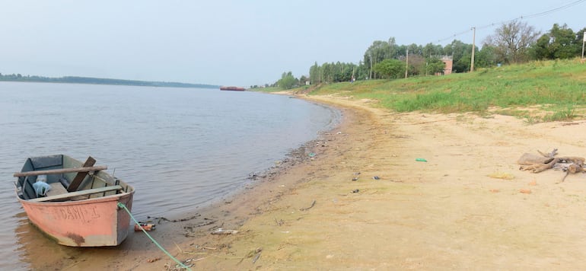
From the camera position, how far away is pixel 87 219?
5.68 metres

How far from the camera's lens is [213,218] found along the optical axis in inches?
290

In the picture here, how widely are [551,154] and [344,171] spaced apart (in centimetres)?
483

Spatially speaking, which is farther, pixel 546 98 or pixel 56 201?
pixel 546 98

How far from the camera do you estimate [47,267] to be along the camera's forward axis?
555cm

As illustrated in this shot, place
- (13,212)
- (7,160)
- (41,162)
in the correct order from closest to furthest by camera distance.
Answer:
(13,212)
(41,162)
(7,160)

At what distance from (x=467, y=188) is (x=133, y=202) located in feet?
24.5

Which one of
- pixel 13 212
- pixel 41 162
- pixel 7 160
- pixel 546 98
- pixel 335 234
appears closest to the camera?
pixel 335 234

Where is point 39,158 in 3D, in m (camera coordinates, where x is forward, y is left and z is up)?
(9.36, 6.69, -0.61)

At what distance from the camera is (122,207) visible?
5645mm

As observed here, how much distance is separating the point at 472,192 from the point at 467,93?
70.1ft

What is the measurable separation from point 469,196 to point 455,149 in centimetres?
483

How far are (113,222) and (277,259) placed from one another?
2.84 meters

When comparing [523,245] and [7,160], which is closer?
[523,245]

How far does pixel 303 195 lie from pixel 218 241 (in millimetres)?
2627

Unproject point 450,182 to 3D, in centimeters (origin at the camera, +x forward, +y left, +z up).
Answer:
(753, -336, -99)

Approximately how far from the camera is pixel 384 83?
63.3 meters

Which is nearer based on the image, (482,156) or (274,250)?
(274,250)

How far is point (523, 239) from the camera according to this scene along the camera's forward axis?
466cm

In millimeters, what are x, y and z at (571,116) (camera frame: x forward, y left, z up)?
(13484, -10618, 739)

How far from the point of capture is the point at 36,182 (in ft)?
27.5

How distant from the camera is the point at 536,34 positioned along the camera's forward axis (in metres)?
58.8

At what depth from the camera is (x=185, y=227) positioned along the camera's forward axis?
6895mm
